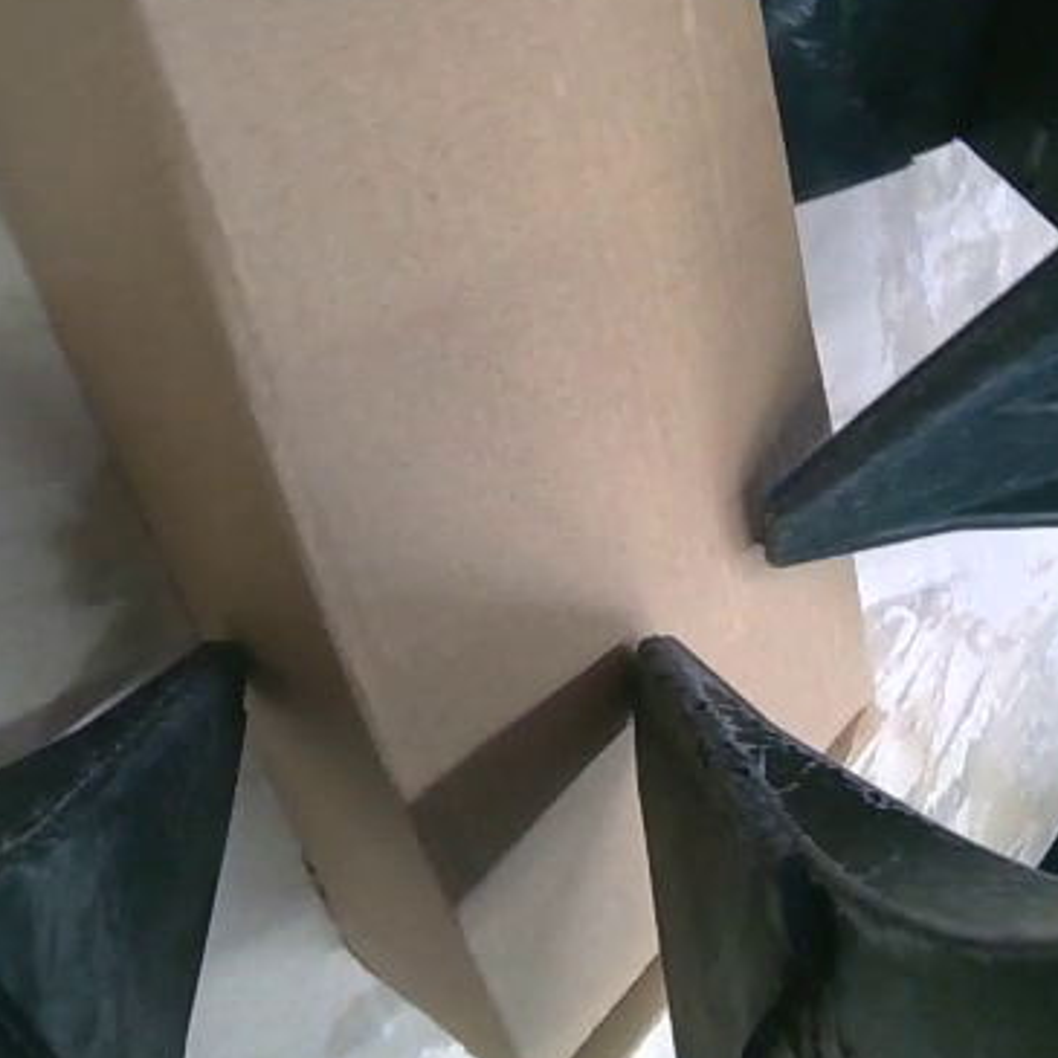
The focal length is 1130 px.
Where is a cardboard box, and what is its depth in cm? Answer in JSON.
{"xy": [360, 88], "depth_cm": 10.4}
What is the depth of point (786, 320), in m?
0.16
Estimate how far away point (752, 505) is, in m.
0.16
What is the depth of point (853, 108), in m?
0.19
